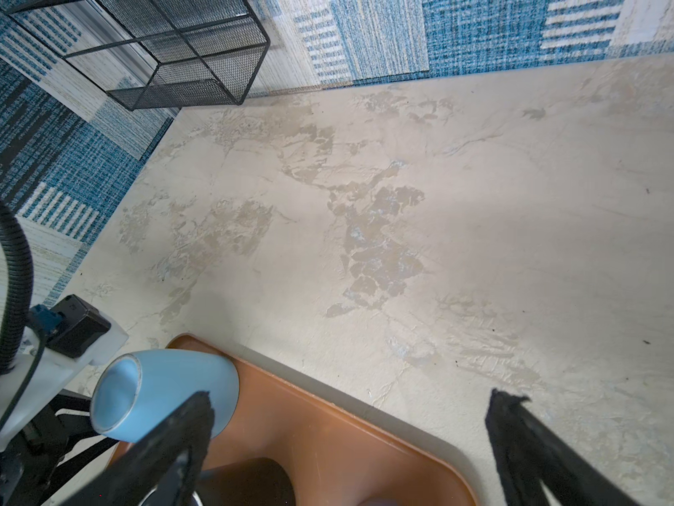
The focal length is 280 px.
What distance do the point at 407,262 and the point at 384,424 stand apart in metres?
0.146

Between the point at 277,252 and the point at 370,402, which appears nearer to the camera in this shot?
the point at 370,402

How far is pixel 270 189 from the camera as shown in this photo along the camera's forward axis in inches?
17.41

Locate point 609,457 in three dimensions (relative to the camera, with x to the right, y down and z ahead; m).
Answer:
(0.186, 0.130, 0.186)

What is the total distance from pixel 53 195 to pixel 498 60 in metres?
0.824

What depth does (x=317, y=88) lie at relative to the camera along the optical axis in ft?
1.719

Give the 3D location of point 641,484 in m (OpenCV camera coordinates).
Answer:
(0.197, 0.140, 0.176)

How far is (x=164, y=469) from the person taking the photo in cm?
7.5

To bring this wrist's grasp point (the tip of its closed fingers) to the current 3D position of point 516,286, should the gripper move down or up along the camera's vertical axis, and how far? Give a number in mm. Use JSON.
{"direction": "up", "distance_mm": 21}

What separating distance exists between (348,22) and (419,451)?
49.9 centimetres

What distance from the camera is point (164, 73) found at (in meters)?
0.607

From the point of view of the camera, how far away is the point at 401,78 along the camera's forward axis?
17.63 inches

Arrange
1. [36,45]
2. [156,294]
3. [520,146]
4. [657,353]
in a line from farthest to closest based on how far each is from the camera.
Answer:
[36,45]
[156,294]
[520,146]
[657,353]

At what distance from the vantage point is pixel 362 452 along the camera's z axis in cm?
24.8

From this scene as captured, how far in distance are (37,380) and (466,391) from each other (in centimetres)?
31.5

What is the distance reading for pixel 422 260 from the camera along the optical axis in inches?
11.67

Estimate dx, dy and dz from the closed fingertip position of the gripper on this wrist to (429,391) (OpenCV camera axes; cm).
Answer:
(7.8, 6.4, 15.2)

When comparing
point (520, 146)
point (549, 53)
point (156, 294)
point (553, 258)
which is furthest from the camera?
point (156, 294)

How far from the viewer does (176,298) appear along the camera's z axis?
0.429 m

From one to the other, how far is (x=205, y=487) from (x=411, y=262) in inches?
9.56

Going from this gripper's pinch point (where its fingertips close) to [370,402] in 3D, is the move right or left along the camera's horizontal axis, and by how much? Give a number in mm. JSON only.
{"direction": "right", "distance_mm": 28}

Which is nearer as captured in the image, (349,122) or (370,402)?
(370,402)

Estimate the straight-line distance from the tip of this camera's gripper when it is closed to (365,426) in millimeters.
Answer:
183

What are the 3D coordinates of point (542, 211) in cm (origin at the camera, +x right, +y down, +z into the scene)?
(19.9, -3.8, 26.6)

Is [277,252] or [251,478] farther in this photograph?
[277,252]

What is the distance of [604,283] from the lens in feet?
0.733

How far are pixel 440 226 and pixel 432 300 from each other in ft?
0.255
